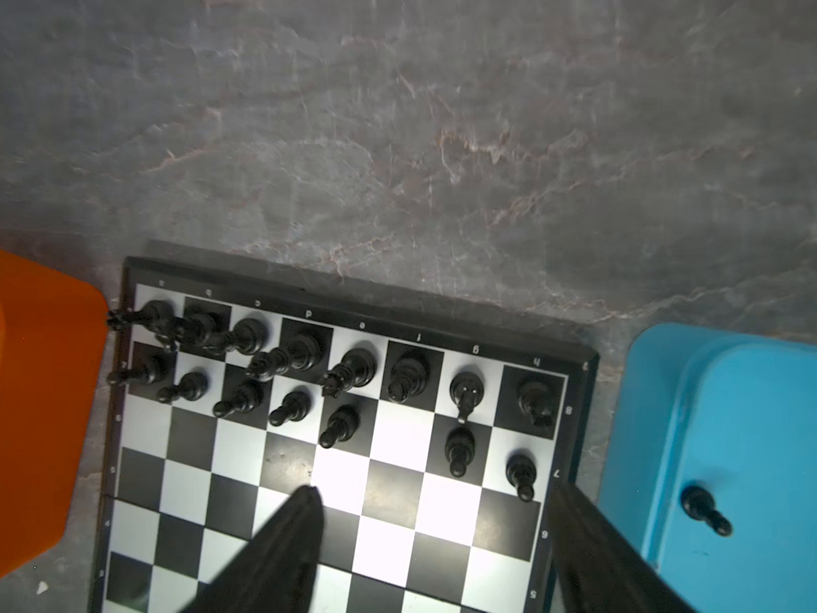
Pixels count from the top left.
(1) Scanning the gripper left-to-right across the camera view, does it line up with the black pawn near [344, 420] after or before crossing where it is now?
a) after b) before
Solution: b)
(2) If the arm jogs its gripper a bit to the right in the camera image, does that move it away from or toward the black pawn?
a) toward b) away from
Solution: b)
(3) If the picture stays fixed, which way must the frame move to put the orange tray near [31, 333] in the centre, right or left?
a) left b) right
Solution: a)
